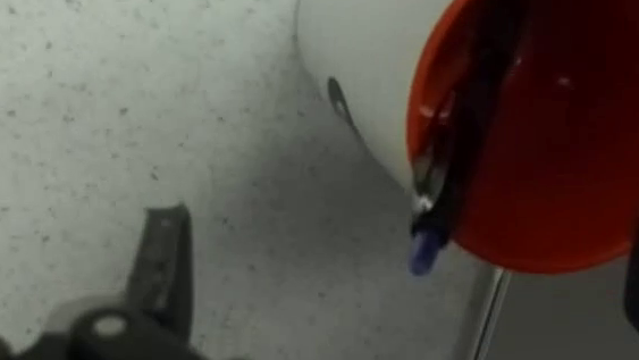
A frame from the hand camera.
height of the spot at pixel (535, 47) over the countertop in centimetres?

approximately 3.5 centimetres

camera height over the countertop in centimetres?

approximately 25.6 centimetres

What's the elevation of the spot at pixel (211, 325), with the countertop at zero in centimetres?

approximately 0.0 centimetres

